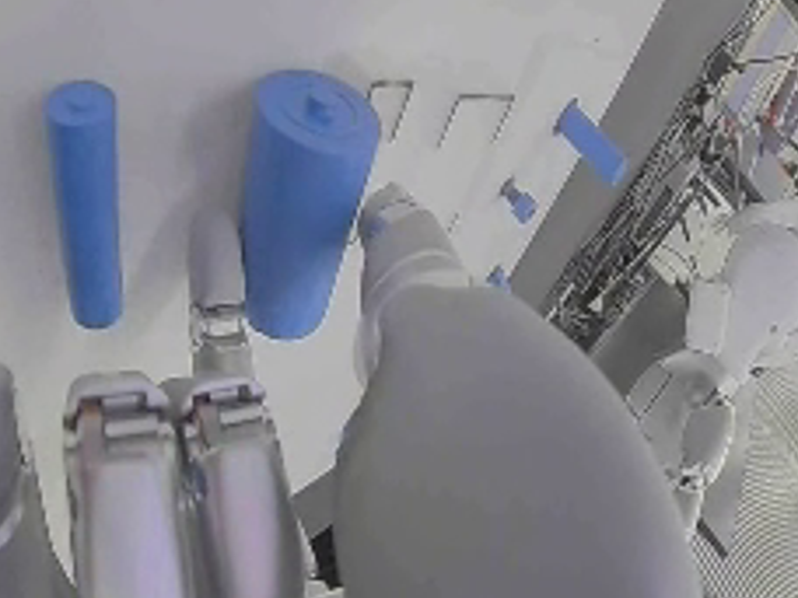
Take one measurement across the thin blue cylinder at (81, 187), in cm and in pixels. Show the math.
Real size ≈ 4.9 cm
Opposite edges: (79, 82), (85, 326)
Size in the image = √((85 - 79)² + (326 - 82)²) = 244 px
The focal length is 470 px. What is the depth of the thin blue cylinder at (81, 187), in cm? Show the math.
Depth = focal length · real size / size in the image = 470 · 4.9 / 244 = 9.4 cm
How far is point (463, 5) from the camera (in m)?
0.145
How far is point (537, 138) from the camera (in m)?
0.242
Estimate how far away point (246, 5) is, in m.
0.101
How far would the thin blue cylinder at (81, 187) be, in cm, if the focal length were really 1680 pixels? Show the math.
Depth = focal length · real size / size in the image = 1680 · 4.9 / 244 = 33.7 cm
